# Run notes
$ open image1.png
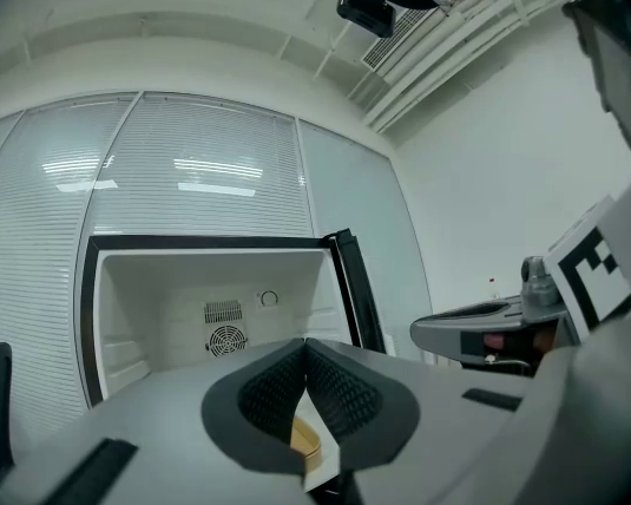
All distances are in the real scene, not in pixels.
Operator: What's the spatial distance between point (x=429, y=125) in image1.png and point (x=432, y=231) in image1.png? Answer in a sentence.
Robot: The segment joining point (x=429, y=125) in image1.png and point (x=432, y=231) in image1.png has a length of 1.14 m.
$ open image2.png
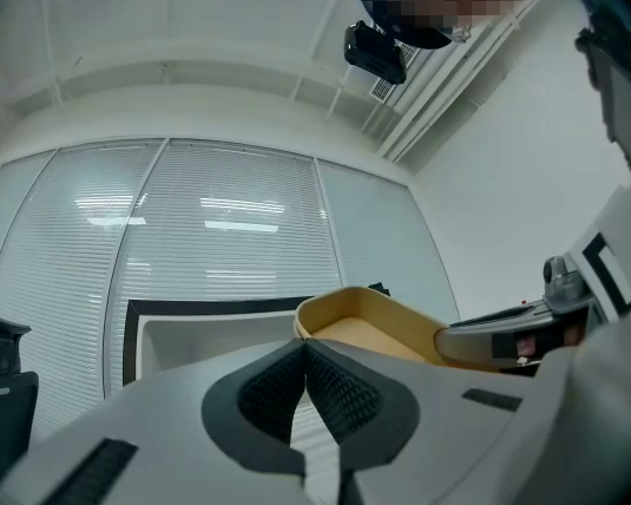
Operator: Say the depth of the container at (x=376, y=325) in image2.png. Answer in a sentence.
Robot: The container at (x=376, y=325) in image2.png appears at a camera distance of 0.19 m.
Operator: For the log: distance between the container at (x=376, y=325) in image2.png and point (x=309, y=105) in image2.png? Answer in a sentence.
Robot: The container at (x=376, y=325) in image2.png and point (x=309, y=105) in image2.png are 2.37 m apart.
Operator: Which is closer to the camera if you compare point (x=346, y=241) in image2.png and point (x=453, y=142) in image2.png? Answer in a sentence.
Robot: The nearer to the camera, of point (x=346, y=241) in image2.png and point (x=453, y=142) in image2.png, is point (x=346, y=241) in image2.png.
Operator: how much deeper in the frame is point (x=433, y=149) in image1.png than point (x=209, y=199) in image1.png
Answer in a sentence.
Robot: The front-to-back separation from point (x=209, y=199) in image1.png back to point (x=433, y=149) in image1.png is 0.77 m.
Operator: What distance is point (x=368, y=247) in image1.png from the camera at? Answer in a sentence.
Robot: Point (x=368, y=247) in image1.png has a depth from the camera of 1.16 m.
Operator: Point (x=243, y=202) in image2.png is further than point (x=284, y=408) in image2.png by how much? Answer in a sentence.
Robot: The offset in depth of point (x=243, y=202) in image2.png relative to point (x=284, y=408) in image2.png is 0.83 m.
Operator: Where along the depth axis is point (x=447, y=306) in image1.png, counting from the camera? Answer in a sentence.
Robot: The distance from the camera to point (x=447, y=306) in image1.png is 1.34 m.
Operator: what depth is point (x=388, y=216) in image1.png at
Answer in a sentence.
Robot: The z-distance from the camera to point (x=388, y=216) in image1.png is 1.38 m.
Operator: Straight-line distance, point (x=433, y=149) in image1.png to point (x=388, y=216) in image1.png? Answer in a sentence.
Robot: The distance of point (x=433, y=149) in image1.png from point (x=388, y=216) in image1.png is about 0.96 m.
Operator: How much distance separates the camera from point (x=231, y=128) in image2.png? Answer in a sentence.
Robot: The depth at point (x=231, y=128) in image2.png is 1.08 m.
